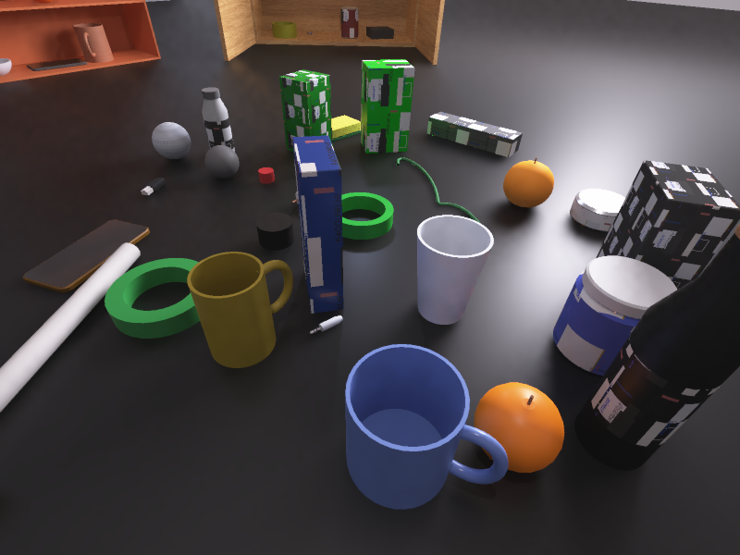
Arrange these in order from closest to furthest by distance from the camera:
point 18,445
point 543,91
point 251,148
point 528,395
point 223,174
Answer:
1. point 528,395
2. point 18,445
3. point 223,174
4. point 251,148
5. point 543,91

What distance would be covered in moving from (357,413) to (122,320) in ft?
0.88

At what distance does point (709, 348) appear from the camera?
249mm

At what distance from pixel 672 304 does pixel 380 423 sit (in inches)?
9.49

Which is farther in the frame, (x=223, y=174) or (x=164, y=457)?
(x=223, y=174)

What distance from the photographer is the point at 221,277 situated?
0.41 m

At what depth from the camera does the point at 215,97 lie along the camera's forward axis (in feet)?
2.38

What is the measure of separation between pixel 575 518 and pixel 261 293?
1.040 feet

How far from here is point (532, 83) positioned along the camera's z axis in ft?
4.27

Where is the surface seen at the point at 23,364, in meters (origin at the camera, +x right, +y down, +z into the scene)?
(-0.324, 0.082, 0.377)

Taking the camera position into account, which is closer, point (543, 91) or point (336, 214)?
point (336, 214)

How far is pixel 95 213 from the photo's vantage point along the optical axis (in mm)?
624

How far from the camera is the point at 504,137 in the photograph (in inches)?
32.34

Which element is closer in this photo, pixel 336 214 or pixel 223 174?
pixel 336 214

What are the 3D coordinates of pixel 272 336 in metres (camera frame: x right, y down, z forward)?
(-0.102, 0.061, 0.421)

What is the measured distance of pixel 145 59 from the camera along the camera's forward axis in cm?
137.1

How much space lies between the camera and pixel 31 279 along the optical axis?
1.604 ft

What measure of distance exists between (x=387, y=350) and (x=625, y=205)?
0.35 m

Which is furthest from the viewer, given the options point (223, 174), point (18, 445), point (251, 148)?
point (251, 148)

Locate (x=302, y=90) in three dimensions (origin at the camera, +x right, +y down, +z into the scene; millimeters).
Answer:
(-121, -339, 730)

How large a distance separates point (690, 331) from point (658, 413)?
0.238 ft

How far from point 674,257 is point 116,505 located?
0.55 metres

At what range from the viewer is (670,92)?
1276mm
